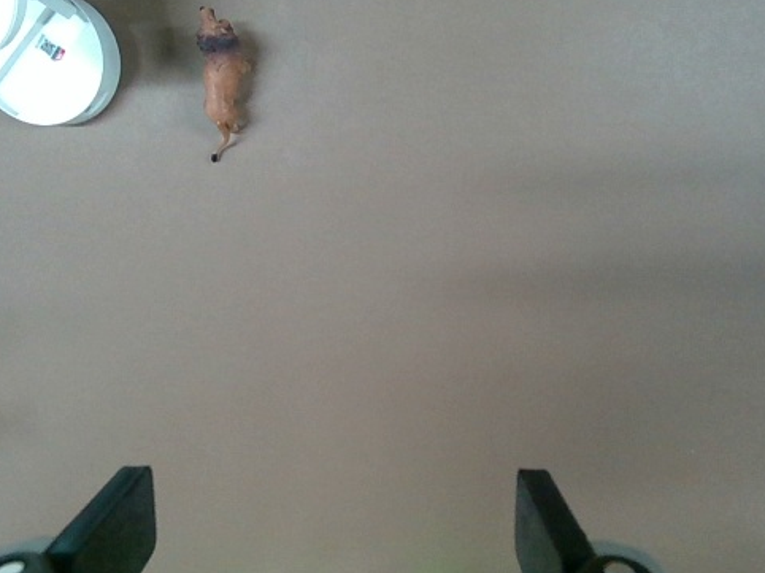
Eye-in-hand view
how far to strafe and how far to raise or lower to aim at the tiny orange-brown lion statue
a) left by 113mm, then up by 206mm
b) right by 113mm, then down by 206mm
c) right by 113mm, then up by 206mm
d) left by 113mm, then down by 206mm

a)

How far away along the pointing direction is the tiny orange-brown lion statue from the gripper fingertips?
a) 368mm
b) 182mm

a)

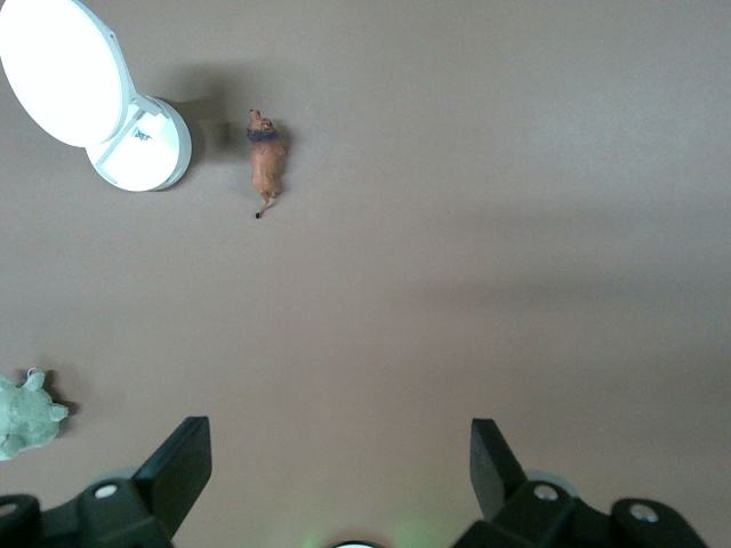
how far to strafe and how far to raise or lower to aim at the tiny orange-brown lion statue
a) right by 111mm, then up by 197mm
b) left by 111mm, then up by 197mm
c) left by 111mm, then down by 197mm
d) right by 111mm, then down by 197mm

b)

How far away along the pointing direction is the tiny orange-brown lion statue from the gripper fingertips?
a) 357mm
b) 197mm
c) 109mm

a)

